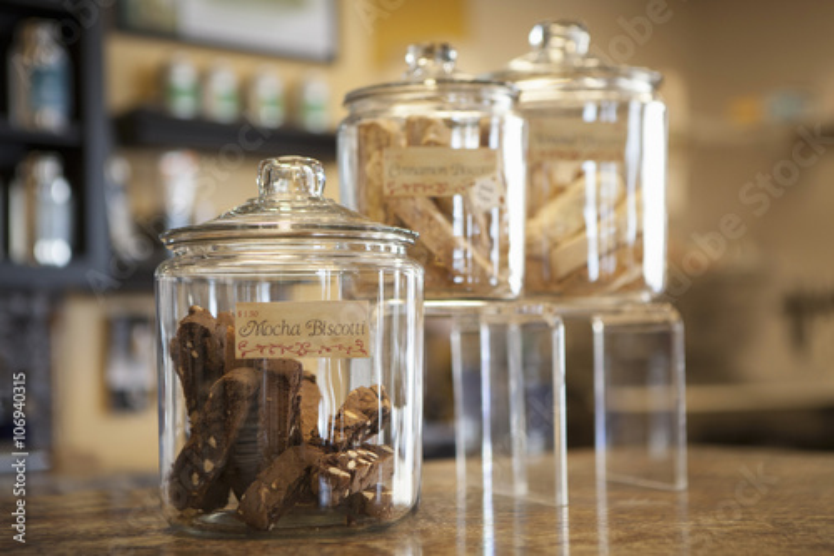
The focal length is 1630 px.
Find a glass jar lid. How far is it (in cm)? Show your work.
Pixel: (291, 211)
Edges: (160, 237), (411, 231)
Span in the image = sqrt((411 - 160)^2 + (237 - 231)^2) = 251 px
True span ≈ 18.7 cm
Distance from the camera = focal length * true span / span in the image = 1630 * 18.7 / 251 = 121.4 cm
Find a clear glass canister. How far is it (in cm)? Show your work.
Pixel: (291, 364)
Edges: (284, 531), (294, 157)
Span in the image = sqrt((294 - 284)^2 + (531 - 157)^2) = 374 px
True span ≈ 27.6 cm
Distance from the camera = focal length * true span / span in the image = 1630 * 27.6 / 374 = 120.3 cm
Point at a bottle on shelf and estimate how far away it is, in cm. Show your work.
Pixel: (39, 77)
Edges: (35, 19), (42, 129)
Span in the image = sqrt((42 - 35)^2 + (129 - 19)^2) = 110 px
True span ≈ 18.8 cm
Distance from the camera = focal length * true span / span in the image = 1630 * 18.8 / 110 = 278.6 cm
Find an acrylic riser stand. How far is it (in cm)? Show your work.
Pixel: (536, 394)
Edges: (456, 384), (683, 404)
Span in the image = sqrt((683 - 456)^2 + (404 - 384)^2) = 228 px
True span ≈ 21.6 cm
Distance from the camera = focal length * true span / span in the image = 1630 * 21.6 / 228 = 154.4 cm
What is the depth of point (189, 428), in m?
1.220
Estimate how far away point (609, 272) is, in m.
1.456
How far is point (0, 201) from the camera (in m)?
2.772
